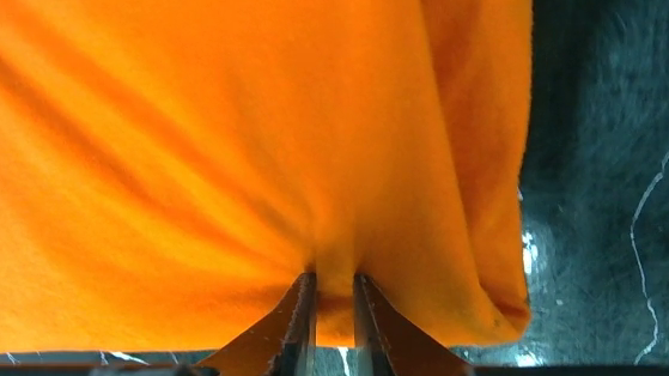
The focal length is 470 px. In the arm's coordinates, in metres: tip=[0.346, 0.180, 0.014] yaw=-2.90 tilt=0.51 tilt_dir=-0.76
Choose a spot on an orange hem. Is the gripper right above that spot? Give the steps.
Orange hem: at (333, 274)
Going straight down, the gripper lands at: (334, 286)
Offset right in the picture ≈ 0.002 m
Offset up in the picture ≈ 0.008 m
Picture right, in the arm's axes = (cos(yaw), sin(yaw)) = (cos(-2.90), sin(-2.90)) = (-0.971, -0.239)
Picture up, in the arm's axes = (-sin(yaw), cos(yaw)) = (0.239, -0.971)
Move = offset right * picture right + offset up * picture up = 0.002 * (-0.971, -0.239) + 0.008 * (0.239, -0.971) = (0.000, -0.008) m
Target = tip + move = (0.346, 0.180) + (0.000, -0.008) = (0.346, 0.172) m
Length of the move = sqrt(0.000^2 + (-0.008)^2) = 0.008 m
Lined up (within 0.02 m)? 0.008 < 0.02, so yes
